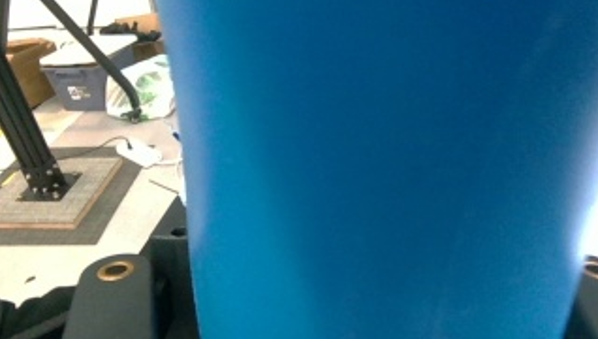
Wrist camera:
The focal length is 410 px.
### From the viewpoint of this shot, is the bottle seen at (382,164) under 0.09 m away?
Yes

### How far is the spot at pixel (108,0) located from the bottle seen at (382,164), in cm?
I get 371.3 cm.

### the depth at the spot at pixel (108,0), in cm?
317.0 cm or so.

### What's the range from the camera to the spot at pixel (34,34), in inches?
Close to 126.0 in.

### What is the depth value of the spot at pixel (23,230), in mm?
Maybe 1465 mm.

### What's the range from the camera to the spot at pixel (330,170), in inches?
It's roughly 1.7 in from the lens.

